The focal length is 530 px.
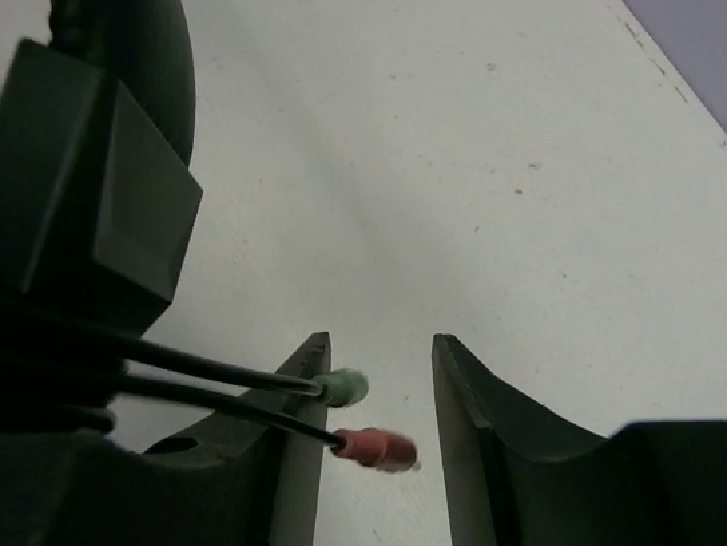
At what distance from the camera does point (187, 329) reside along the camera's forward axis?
328 mm

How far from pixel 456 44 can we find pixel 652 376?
29.6 centimetres

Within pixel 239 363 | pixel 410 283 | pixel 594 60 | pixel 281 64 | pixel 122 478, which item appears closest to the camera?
pixel 122 478

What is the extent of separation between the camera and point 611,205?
1.319ft

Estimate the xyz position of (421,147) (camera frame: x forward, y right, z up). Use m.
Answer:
(0.387, 0.043, 0.093)

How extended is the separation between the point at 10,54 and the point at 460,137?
0.32m

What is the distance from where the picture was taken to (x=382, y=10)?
413 millimetres

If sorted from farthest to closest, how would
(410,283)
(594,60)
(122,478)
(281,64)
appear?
(594,60)
(281,64)
(410,283)
(122,478)

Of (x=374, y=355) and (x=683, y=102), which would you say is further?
(x=683, y=102)

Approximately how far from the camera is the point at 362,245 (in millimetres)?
360

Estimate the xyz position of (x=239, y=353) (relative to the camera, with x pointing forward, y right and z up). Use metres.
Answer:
(0.330, -0.076, -0.050)

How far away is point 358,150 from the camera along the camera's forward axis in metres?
0.38

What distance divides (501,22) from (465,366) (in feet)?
1.32

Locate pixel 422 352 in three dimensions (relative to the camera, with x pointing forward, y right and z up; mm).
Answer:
(348, 39, -52)

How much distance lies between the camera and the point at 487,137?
39.9cm

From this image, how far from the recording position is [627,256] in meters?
0.39

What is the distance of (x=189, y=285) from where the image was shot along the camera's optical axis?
13.20 inches

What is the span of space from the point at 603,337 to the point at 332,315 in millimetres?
197

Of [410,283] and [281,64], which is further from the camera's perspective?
[281,64]

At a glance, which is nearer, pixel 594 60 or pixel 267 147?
pixel 267 147

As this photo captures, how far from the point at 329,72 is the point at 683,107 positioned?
0.31 metres

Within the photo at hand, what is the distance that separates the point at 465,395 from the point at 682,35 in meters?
0.48

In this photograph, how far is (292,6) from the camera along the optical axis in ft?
1.31
